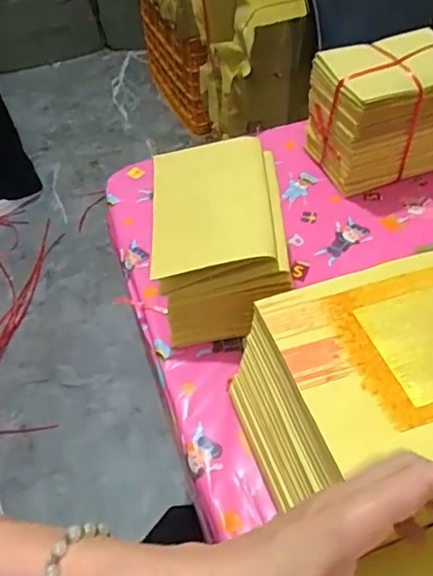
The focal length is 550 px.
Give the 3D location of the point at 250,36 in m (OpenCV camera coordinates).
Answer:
(0.090, -0.662, 1.408)

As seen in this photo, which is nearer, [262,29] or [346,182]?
[346,182]

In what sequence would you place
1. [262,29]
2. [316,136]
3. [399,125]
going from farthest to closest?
[262,29], [316,136], [399,125]

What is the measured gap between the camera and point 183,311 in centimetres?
52.5

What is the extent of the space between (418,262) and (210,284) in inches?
7.11

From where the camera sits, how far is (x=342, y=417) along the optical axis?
1.200 ft

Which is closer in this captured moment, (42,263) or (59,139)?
(42,263)

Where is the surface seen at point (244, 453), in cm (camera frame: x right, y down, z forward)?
(2.3, 13.7, 47.6)

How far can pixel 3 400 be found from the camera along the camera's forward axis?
1.406 m

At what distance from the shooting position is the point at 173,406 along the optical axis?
51.6 cm

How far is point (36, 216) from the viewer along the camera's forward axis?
6.004 ft

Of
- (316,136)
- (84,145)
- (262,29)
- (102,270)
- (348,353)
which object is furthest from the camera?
(84,145)

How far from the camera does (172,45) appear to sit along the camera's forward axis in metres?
1.895

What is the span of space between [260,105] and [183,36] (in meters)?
0.371

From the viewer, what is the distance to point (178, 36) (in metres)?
1.787

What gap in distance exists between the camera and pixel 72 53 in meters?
2.437

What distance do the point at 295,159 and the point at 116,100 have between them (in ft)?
5.491

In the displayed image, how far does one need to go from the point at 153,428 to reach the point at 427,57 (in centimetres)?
98.5

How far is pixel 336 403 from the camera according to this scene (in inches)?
14.65

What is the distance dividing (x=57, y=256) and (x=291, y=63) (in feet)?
2.937

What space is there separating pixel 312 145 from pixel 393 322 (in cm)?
36.5

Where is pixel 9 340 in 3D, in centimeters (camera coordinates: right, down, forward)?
(-53.6, 13.3, 145.6)

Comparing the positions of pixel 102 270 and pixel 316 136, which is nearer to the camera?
pixel 316 136
